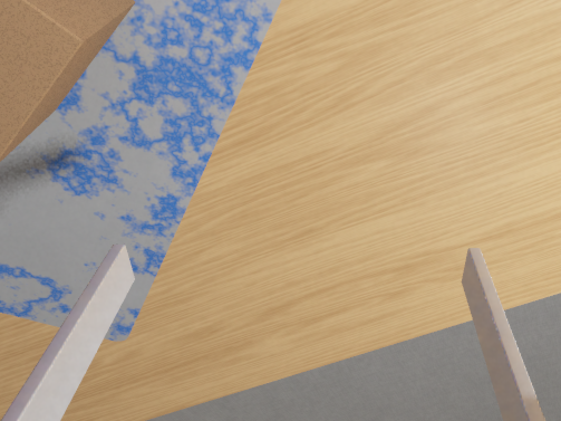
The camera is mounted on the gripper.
[request] What's the approach-axis offset to the box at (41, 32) from the fingertips (metres)?
[reply] 0.103 m in the pointing direction.
[request] What's the approach-axis offset to the spot at (255, 244) from the fingertips (metres)?
[reply] 0.181 m in the pointing direction.
[request] Would you say the box is left or right of the gripper?
[reply] Easy: left.
[request] Align with the spot at (255, 244): left or right?
[reply] Left, no doubt.
